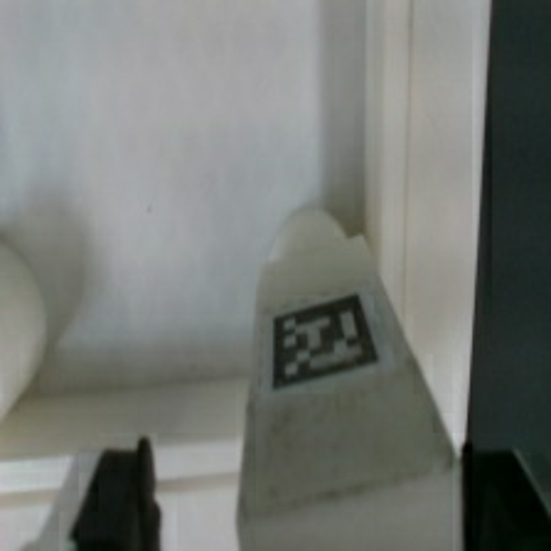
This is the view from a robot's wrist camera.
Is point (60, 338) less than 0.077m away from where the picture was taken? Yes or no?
no

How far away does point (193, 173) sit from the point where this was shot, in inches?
about 5.2in

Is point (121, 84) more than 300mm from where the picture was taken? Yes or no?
no

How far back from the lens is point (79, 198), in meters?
about 0.132m

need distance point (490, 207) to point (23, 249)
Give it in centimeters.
about 16.3cm

